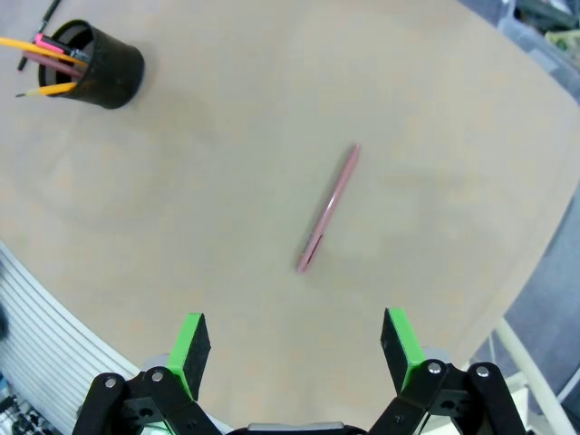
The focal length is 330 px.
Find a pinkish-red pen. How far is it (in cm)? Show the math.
Pixel: (317, 235)
Edge pixels: (299, 273), (359, 146)
Apparent size = sqrt((359 - 299)^2 + (273 - 146)^2) = 140 px
Actual size: about 14.3 cm
Distance from the camera = focal length * actual size / apparent size = 330 * 14.3 / 140 = 33.7 cm
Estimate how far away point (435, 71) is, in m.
0.29
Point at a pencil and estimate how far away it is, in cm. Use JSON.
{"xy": [51, 90], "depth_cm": 22.1}
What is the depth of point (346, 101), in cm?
30.9
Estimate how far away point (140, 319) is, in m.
0.38
